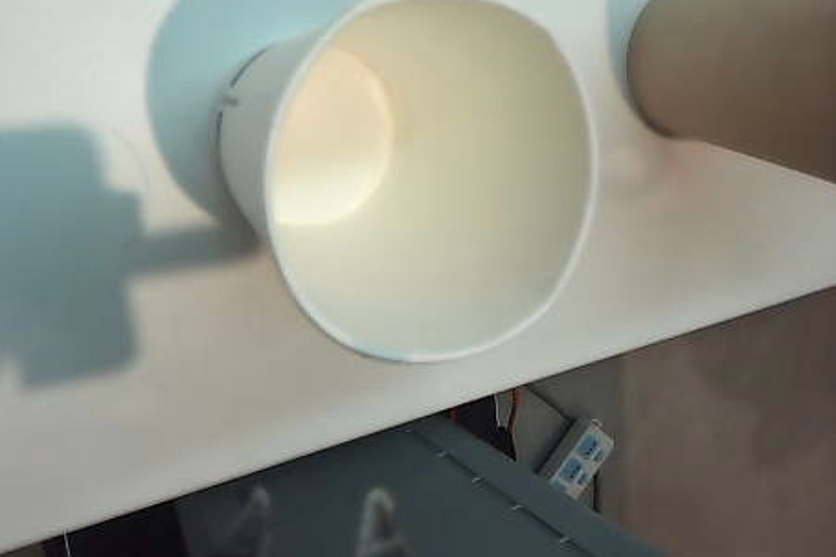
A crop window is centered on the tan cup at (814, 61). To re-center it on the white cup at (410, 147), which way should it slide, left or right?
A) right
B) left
B
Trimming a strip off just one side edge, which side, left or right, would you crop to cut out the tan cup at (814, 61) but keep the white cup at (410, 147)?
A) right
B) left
A
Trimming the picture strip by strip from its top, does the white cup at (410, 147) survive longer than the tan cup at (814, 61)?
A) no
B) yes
B
